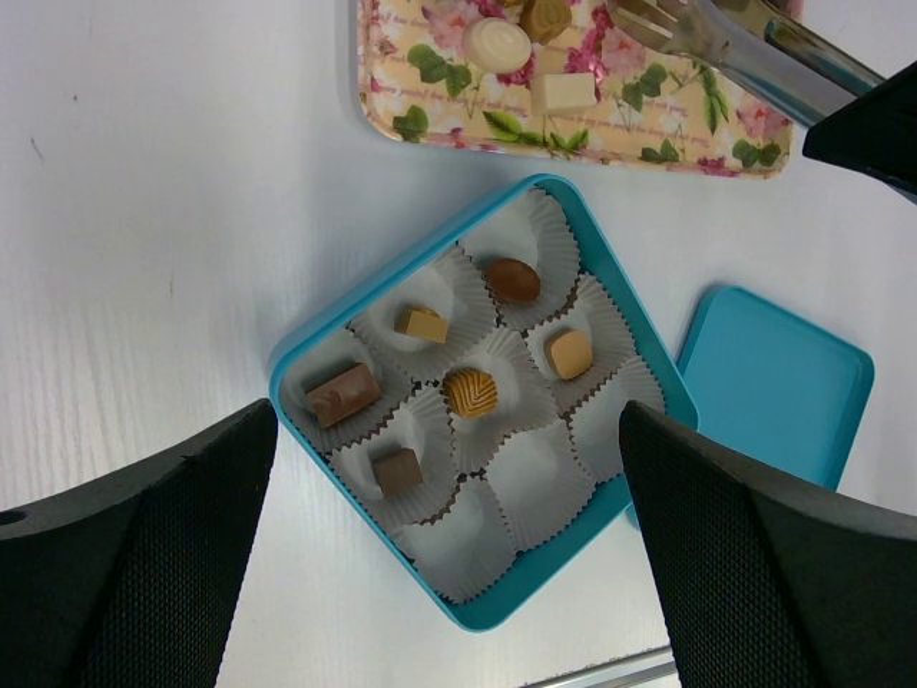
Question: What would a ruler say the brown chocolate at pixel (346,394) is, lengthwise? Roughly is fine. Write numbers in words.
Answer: four centimetres

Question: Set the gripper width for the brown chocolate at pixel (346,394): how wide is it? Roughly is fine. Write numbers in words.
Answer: two centimetres

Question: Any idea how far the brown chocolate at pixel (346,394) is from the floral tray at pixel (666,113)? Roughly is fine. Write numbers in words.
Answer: twenty-seven centimetres

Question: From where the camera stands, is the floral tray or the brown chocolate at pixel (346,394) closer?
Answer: the brown chocolate

